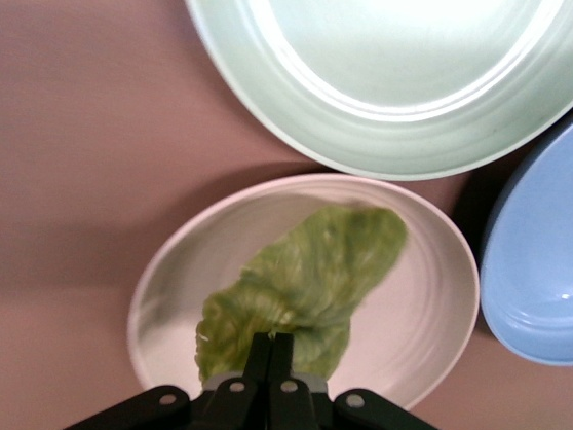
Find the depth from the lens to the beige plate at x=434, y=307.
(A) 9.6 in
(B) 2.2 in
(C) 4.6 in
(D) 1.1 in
A

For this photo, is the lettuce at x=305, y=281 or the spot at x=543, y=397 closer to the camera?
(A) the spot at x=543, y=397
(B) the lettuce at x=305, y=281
B

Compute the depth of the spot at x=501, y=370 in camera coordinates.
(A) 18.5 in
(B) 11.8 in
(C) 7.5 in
B

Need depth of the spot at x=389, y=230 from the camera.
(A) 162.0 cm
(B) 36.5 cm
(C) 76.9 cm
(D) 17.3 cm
D

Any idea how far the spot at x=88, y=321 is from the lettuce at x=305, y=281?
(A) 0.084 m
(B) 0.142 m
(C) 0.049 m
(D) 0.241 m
B

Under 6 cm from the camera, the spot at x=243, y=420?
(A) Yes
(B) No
B

